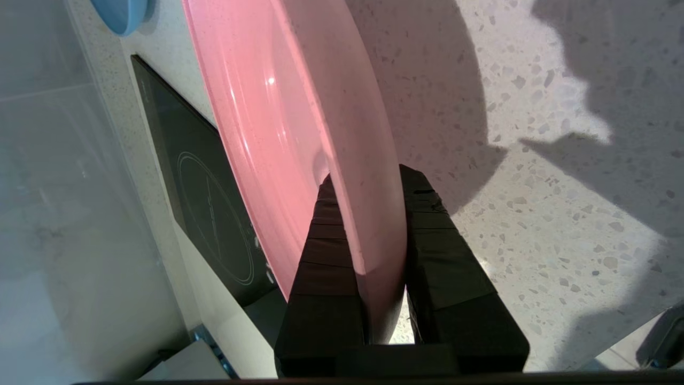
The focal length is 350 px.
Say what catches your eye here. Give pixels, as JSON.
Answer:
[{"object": "speckled worktop", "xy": [534, 213]}, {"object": "salmon-pink plate", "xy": [288, 123]}]

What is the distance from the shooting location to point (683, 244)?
11.0cm

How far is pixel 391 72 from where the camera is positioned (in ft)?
0.543

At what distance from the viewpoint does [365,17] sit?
162mm

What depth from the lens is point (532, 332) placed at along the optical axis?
0.167 meters
